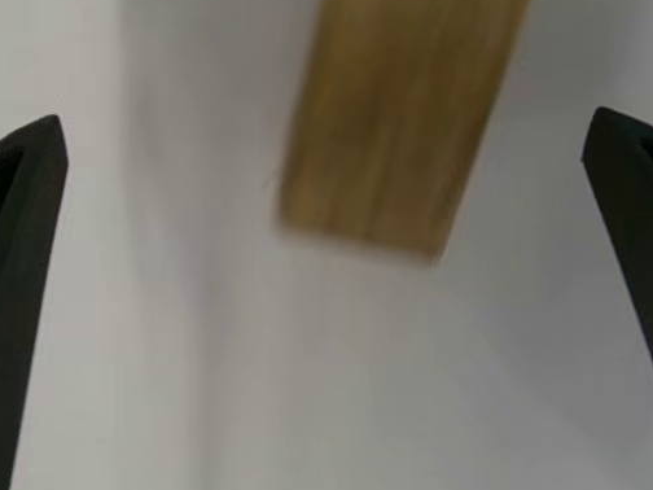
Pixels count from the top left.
**Question:** Tell me the distance from the viewpoint to the block at pixel 417,52. Report lengths in centimetres. Number only.
**Answer:** 11.7

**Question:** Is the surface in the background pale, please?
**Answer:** Yes, the background surface is a pale whitish grey.

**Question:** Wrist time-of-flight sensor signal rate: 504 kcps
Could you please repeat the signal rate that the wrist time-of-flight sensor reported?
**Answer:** 504 kcps

**Question:** Does the surface at 262,184 fall at a range of less than 30cm from the camera? Yes or no?
**Answer:** Yes.

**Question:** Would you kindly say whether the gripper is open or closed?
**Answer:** The gripper is open.

**Question:** What distance separates the surface at 452,88 from the camera, in centimetres? Number only.
**Answer:** 12.0

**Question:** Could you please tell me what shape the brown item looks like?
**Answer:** It looks like a rectangle, with its far end cut off by the top of the photo.

